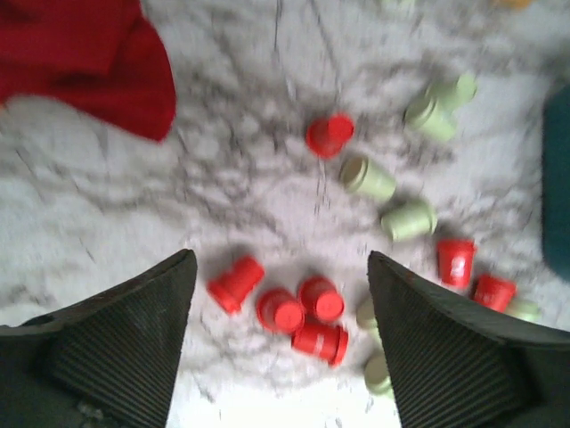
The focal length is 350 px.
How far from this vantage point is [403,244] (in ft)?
1.11

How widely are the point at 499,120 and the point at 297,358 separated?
1.079 feet

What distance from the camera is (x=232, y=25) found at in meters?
0.32

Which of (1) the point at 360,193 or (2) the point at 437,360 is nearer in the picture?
(2) the point at 437,360

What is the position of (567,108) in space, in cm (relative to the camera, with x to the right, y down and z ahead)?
(29.6, -11.2, 36.1)

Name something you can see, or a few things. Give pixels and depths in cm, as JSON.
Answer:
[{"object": "red cloth", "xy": [80, 62], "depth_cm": 23.7}]

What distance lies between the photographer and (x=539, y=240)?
37.7 cm

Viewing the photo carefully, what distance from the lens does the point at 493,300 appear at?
12.83 inches

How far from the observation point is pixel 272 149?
31.7cm

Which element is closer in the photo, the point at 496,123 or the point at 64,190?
the point at 64,190

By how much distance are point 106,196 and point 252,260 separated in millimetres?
130

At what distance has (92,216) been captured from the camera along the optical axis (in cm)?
27.8

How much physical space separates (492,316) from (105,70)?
27.8cm

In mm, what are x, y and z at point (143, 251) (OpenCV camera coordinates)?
(-116, 30, 285)

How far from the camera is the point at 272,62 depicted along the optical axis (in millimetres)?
324

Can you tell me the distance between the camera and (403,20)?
0.36 m

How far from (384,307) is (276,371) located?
20.9 centimetres
